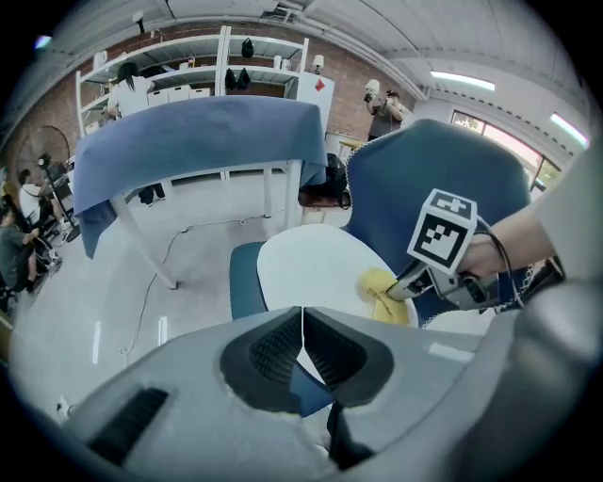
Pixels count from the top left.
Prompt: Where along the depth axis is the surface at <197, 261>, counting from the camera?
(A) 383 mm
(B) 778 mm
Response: B

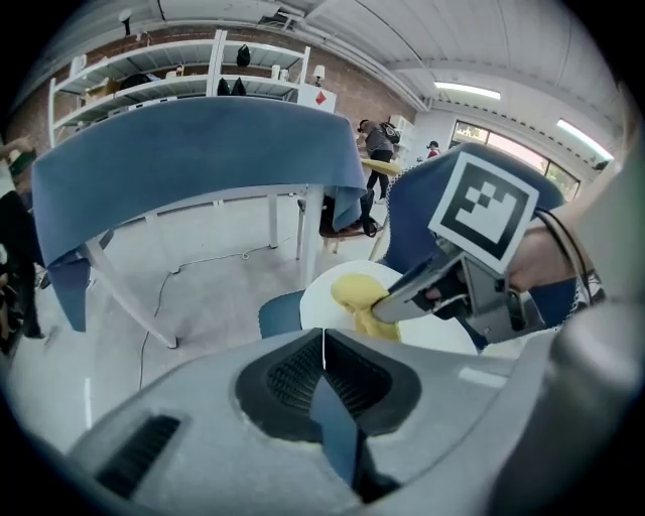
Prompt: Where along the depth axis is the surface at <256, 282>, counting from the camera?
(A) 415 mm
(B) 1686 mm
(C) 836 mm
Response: C

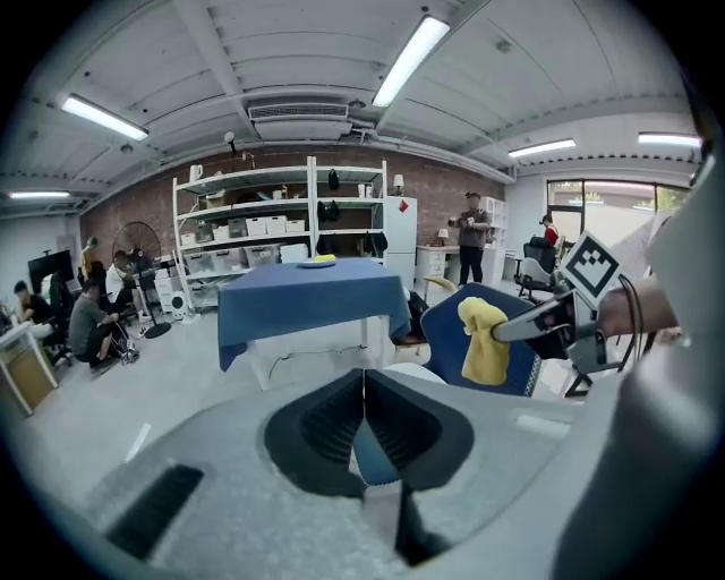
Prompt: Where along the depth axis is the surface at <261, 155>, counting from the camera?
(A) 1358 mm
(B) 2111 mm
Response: B

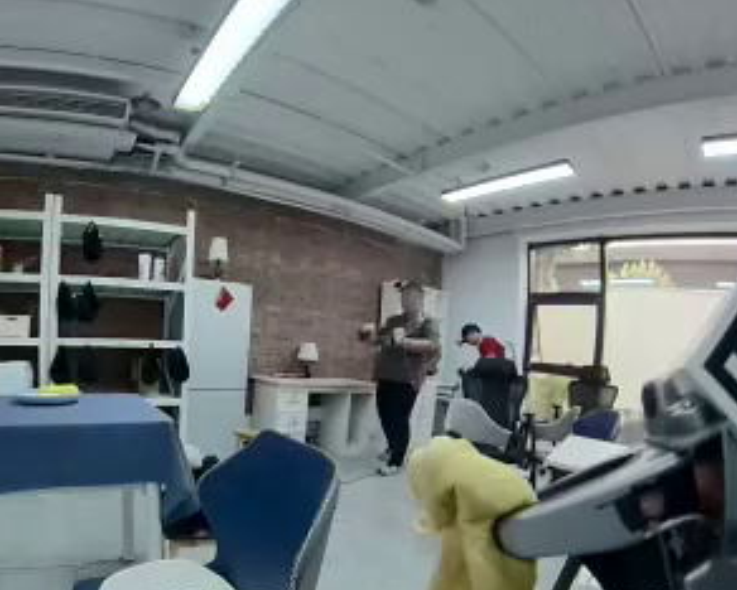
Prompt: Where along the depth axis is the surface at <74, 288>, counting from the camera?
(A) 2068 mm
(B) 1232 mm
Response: A

